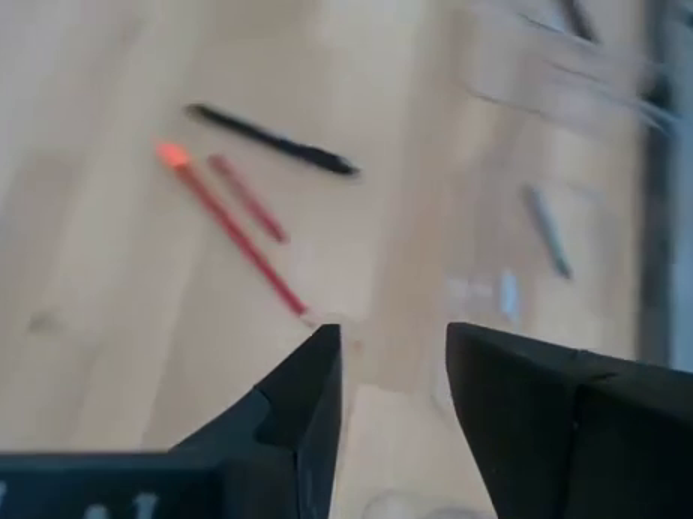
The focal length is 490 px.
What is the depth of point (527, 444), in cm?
7.0
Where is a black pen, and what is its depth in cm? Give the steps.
Location: (326, 159)
Edge pixels: (188, 106), (356, 172)
Size in pixels = √((356 - 188)² + (172 - 106)²) = 180 px
Physical size ≈ 14.7 cm
Depth = focal length × physical size / size in pixels = 490 × 14.7 / 180 = 40.0 cm
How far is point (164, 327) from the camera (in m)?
0.353
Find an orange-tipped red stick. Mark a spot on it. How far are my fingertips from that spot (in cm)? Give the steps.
Where the fingertips would meet: pixel (393, 349), depth ≈ 10.9 cm
Orange-tipped red stick: pixel (173, 155), depth ≈ 38.0 cm
Forward = object depth - fingertip depth = 38.0 - 10.9 = 27.1 cm
Right of the fingertips ≈ -14.6 cm
Down from the fingertips ≈ -10.6 cm
Distance = √(forward² + right² + down²) = √(27.1² + (-14.6)² + (-10.6)²) = 32.6 cm
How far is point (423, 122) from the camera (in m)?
0.436
